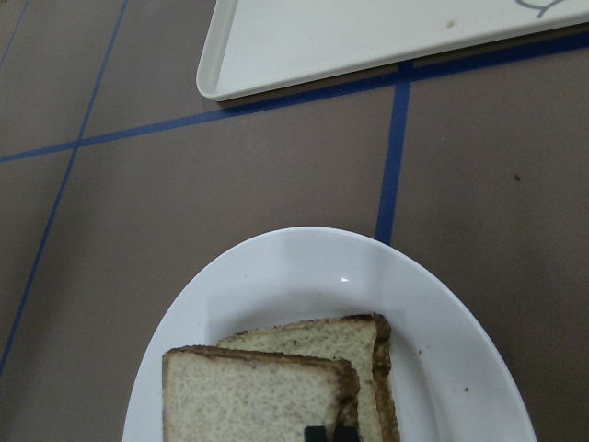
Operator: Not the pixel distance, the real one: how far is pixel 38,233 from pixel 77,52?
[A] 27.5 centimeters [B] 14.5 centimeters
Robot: [A]
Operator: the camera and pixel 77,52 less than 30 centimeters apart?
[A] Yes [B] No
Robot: [B]
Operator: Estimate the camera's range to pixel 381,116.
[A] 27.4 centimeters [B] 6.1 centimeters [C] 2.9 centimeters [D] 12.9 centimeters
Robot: [A]
